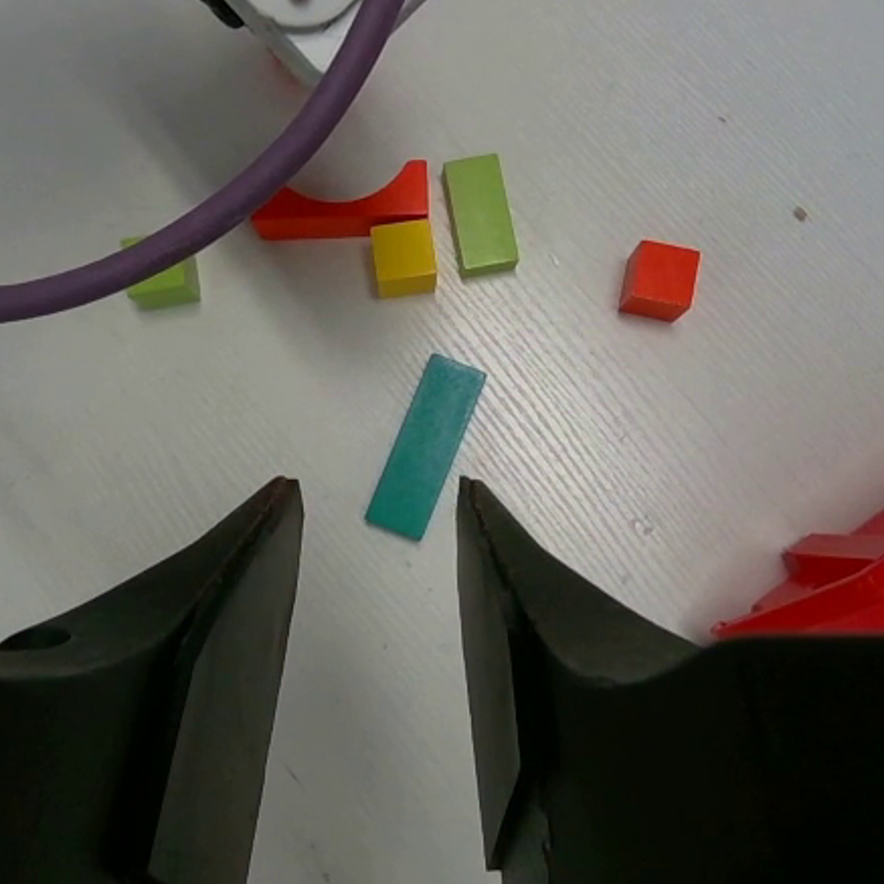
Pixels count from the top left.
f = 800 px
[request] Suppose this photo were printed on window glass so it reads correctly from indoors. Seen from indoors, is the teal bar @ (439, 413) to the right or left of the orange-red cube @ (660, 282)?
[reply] Left.
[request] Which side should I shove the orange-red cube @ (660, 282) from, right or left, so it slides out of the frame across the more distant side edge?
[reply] Right.
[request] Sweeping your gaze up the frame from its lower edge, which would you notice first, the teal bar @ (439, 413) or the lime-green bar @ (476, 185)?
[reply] The teal bar.
